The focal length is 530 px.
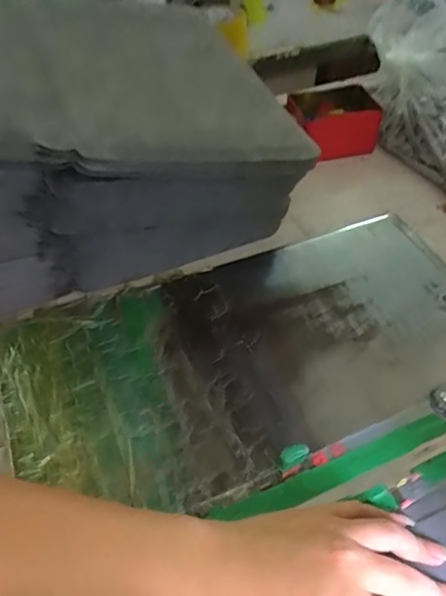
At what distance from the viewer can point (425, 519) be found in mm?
383

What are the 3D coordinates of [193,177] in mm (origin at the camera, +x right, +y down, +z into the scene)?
(-26, -106, 467)

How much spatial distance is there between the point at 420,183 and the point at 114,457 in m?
0.500

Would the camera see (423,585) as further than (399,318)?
No

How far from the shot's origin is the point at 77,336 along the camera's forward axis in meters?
0.508

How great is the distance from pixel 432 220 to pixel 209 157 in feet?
1.032

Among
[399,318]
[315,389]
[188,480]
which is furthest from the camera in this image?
[399,318]

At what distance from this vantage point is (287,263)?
1.844ft

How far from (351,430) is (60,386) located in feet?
0.818

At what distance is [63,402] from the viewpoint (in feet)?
1.504

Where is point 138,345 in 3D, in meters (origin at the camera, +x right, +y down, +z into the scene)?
(-0.079, 0.044, 0.499)

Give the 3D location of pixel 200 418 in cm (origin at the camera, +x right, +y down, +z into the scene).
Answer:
(-1.8, 10.0, 44.8)

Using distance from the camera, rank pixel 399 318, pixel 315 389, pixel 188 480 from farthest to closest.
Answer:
pixel 399 318 → pixel 315 389 → pixel 188 480

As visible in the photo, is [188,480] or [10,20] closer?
[188,480]

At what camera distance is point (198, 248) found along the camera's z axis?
561 millimetres

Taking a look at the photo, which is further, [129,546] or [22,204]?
[22,204]

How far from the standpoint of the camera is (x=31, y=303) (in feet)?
1.826

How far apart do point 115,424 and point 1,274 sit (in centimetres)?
18.8

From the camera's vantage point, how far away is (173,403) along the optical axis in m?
0.458

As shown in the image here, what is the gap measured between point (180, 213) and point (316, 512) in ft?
0.950

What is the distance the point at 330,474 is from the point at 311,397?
0.065m

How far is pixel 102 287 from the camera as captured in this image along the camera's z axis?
557 mm

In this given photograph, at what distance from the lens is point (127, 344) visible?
1.646 feet
